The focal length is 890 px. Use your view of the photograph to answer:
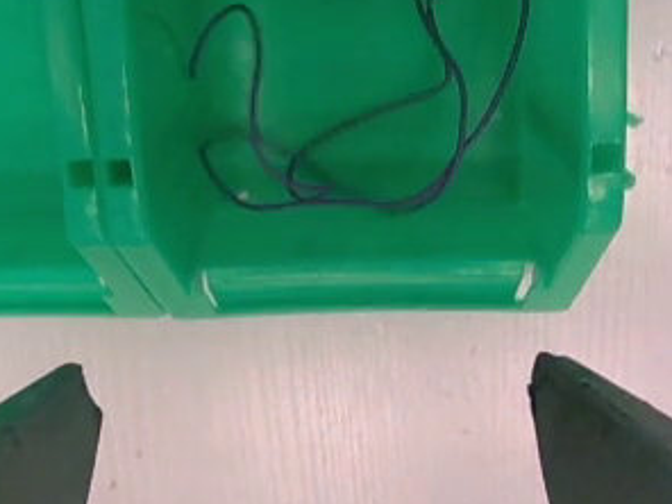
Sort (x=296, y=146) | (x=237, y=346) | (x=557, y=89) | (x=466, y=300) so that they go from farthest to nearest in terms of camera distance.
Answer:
1. (x=237, y=346)
2. (x=296, y=146)
3. (x=466, y=300)
4. (x=557, y=89)

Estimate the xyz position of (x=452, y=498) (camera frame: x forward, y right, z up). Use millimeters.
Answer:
(315, 42, -88)

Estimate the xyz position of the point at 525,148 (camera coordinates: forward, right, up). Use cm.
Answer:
(26.7, 5.7, 3.1)

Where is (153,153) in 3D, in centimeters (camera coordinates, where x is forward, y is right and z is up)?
(21.8, -4.5, 2.4)

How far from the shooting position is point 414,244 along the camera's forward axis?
0.25 meters

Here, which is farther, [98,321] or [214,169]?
[98,321]

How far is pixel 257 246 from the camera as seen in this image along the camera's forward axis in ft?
0.84

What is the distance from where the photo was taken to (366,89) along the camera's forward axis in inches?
10.78

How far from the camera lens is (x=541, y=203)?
249 millimetres

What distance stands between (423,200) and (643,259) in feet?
0.26

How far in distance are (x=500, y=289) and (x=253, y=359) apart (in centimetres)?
9.6

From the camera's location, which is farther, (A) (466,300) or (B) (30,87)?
(B) (30,87)

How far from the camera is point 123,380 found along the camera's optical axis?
312 mm

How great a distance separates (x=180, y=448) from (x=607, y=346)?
153mm

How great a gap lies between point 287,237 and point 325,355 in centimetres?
6.1

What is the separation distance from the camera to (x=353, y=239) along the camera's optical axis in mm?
256

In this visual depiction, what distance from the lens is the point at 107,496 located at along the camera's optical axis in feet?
1.07

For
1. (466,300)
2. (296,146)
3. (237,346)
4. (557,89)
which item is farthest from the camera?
(237,346)

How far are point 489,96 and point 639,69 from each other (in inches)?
1.86

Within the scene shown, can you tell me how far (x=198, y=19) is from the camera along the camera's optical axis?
0.869 ft

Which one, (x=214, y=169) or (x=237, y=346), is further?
(x=237, y=346)

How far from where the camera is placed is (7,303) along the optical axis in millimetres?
272

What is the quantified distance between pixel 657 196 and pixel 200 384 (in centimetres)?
16.5
